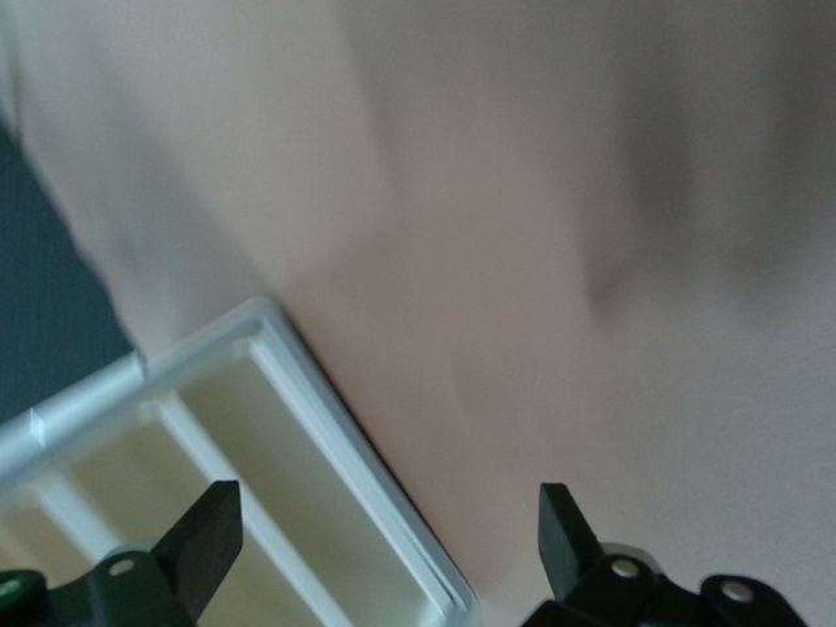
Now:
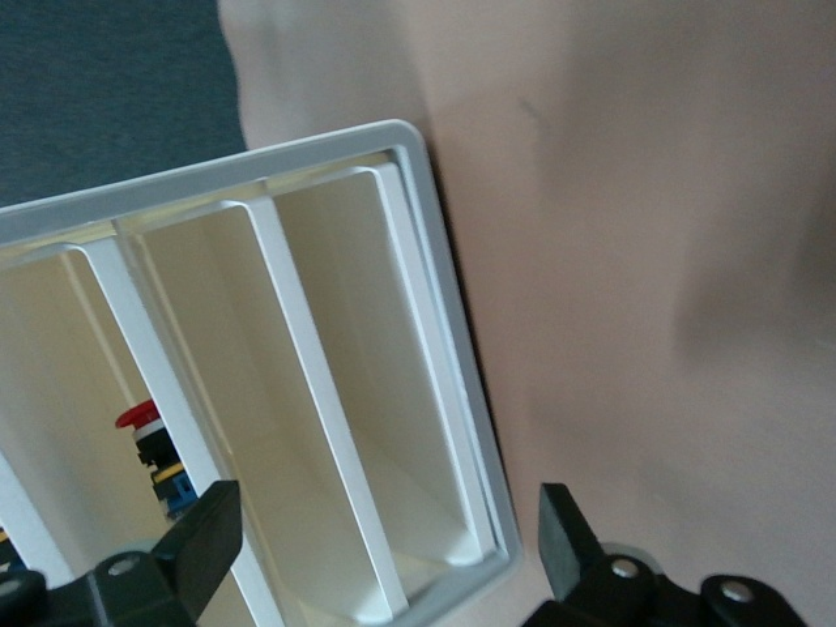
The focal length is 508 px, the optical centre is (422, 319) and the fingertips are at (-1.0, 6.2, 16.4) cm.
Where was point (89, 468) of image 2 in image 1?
out of view
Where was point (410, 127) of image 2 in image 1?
[266, 300]
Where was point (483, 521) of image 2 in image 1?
[435, 585]
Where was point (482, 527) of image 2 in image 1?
[436, 590]
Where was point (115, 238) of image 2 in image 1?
[58, 473]
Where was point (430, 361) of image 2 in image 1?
[342, 469]
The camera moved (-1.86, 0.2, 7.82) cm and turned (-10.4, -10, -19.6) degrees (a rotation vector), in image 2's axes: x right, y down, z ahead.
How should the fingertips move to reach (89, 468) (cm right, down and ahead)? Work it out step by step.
Same point in image 1: out of view, so can't triangulate
Estimated depth ≈ 28.7 cm
Right of the camera ≈ -19.0 cm
Down from the camera ≈ 8.5 cm
From the fingertips = (right, down, depth) - fingertips = (-19.0, 8.5, 28.7) - (-1.0, 6.2, 16.4) = (-18.0, 2.3, 12.3) cm
Is that point where the fingertips would close? no
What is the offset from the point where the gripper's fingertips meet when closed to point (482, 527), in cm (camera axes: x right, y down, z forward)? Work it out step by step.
Same point in image 1: (436, 590)
Lens distortion: small
Corrected for the turn = (436, 590) rotated by (10.4, 10, 19.6) degrees = (449, 488)
Disparity in y = 488 - 527 = -39 px
Pixels from centre = 488 - 319 = 169 px
Depth = (focal length * move down - pixels from centre * move ahead) / disparity = (508 * 0.2 - 169 * 7.82) / (-39) = (101.6 - 1321.58) / (-39) = -1219.98 / (-39) = 31.3 cm
Right of the camera = (x - centre x) * depth / focal length = (482 - 422) * 31.3 / 508 = 3.7 cm
Down from the camera = (y - centre y) * depth / focal length = (527 - 319) * 31.3 / 508 = 12.8 cm
From the fingertips = (right, down, depth) - fingertips = (3.7, 12.8, 31.3) - (-1.0, 6.2, 16.4) = (4.7, 6.6, 14.9) cm
Is that point where the fingertips would close? no
